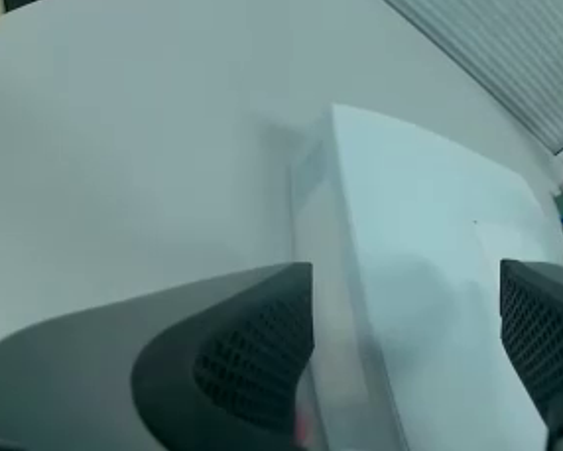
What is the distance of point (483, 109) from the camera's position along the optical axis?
47.6 cm

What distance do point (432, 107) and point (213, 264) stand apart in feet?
1.168

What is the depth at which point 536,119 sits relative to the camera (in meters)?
0.570

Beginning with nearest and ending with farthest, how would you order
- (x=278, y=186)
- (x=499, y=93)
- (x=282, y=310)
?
(x=282, y=310), (x=278, y=186), (x=499, y=93)

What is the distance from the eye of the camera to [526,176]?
16.60 inches

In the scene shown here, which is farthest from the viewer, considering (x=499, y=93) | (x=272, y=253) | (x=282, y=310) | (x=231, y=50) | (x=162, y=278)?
(x=499, y=93)

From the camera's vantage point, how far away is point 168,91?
19.4 centimetres

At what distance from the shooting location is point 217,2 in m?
0.249

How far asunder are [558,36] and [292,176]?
73.0cm

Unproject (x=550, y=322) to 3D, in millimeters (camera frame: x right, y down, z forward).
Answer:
(60, 30, 56)

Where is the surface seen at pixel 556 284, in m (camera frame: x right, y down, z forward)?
(0.063, 0.021, 0.055)

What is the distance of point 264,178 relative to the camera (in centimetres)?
20.1

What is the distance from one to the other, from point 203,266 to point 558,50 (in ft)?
2.664

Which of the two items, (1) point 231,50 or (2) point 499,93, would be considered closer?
(1) point 231,50

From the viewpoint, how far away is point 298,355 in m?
0.105

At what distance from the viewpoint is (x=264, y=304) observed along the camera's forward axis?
0.084 meters

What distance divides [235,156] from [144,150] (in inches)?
2.10

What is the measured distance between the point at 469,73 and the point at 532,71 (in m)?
0.173

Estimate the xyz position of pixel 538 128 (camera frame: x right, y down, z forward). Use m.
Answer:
(0.695, -0.228, 0.589)

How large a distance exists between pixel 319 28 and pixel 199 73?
19.1 cm

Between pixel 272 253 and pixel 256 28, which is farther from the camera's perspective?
pixel 256 28

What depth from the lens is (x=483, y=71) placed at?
0.538m

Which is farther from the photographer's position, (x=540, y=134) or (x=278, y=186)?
(x=540, y=134)
